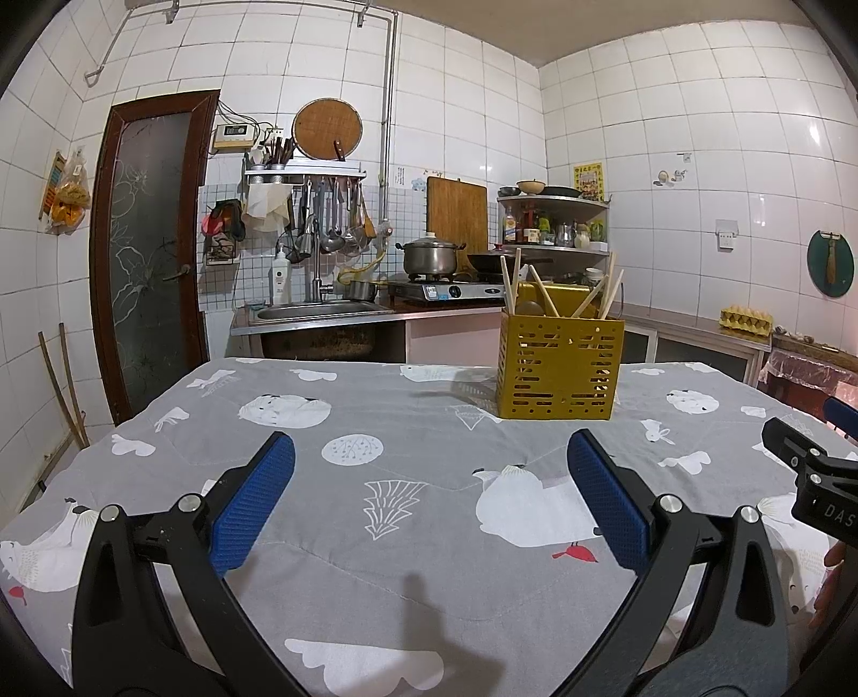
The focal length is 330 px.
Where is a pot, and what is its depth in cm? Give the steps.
Location: (431, 257)
Opposite edges: (403, 258), (457, 251)
Span in pixels = sqrt((457 - 403)^2 + (258 - 251)^2) = 54 px
Actual span: about 24.2 cm
Distance from the camera = focal length * actual span / span in pixels = 330 * 24.2 / 54 = 147.9 cm
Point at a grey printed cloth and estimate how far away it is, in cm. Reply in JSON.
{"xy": [386, 429], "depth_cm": 36.2}
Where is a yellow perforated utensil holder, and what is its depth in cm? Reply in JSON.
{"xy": [559, 368], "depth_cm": 37.8}
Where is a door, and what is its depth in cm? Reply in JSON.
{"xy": [150, 251], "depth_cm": 110.9}
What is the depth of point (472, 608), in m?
0.14
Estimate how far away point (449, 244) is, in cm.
141.6
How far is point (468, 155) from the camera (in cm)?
185.4
